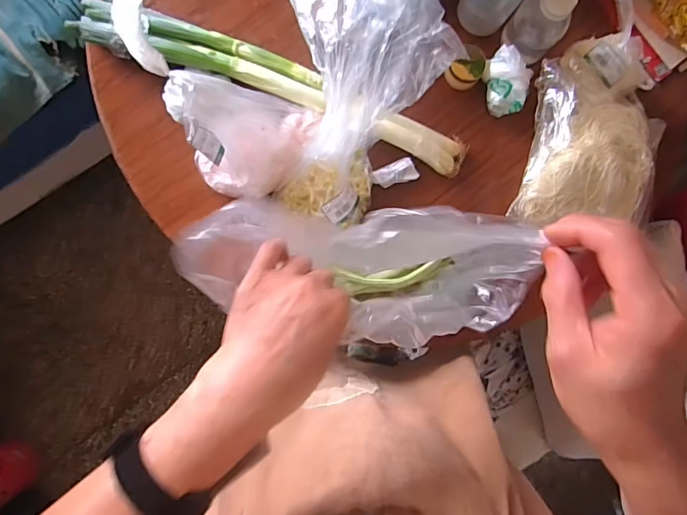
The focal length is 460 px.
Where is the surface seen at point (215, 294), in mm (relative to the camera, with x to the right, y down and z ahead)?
(-89, 26, 340)

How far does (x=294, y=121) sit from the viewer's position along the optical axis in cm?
61.3

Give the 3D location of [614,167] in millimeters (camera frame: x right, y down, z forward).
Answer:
(350, -116, 562)

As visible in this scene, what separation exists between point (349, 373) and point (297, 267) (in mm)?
367

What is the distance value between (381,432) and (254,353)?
0.23 m

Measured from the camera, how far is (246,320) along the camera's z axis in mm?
336

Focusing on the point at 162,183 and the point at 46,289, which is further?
the point at 46,289

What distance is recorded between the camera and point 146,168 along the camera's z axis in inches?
25.73

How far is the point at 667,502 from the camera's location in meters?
0.24

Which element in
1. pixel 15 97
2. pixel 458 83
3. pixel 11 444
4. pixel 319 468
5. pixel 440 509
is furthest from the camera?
pixel 11 444

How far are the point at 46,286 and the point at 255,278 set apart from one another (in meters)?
1.25

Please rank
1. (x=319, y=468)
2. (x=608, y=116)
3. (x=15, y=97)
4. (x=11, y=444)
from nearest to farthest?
1. (x=319, y=468)
2. (x=608, y=116)
3. (x=15, y=97)
4. (x=11, y=444)

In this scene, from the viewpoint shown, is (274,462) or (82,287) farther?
(82,287)

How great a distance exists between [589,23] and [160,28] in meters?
0.62

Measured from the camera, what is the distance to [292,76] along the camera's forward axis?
60.9cm

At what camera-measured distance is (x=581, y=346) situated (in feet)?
0.77

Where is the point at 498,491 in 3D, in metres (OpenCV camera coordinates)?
(0.141, 0.211, 0.411)

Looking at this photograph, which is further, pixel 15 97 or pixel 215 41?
pixel 15 97

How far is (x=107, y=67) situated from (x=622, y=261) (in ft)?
2.16

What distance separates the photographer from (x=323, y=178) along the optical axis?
23.47 inches

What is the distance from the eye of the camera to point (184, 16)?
648 millimetres

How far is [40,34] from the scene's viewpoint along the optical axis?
928mm

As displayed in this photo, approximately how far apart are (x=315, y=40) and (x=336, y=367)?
1.474 ft
